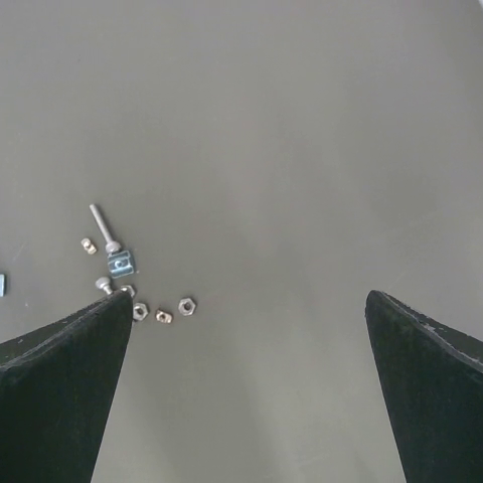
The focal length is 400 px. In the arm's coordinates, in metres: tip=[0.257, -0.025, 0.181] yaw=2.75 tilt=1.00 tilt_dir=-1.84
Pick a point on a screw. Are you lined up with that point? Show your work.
Screw: pixel (103, 226)
Going straight down, the gripper lands at: (289, 294)
Offset right in the picture ≈ -0.161 m
Offset up in the picture ≈ 0.056 m
Picture right, in the arm's axes = (cos(yaw), sin(yaw)) = (cos(2.75), sin(2.75)) = (-0.924, 0.382)
Picture up, in the arm's axes = (-sin(yaw), cos(yaw)) = (-0.382, -0.924)
Move = offset right × picture right + offset up × picture up = -0.161 × (-0.924, 0.382) + 0.056 × (-0.382, -0.924) = (0.127, -0.113) m
Target = tip + move = (0.257, -0.025) + (0.127, -0.113) = (0.384, -0.138) m
Length of the move = √(0.127² + (-0.113)²) = 0.170 m
Lined up (within 0.02 m)? 0.170 ≥ 0.02, so no
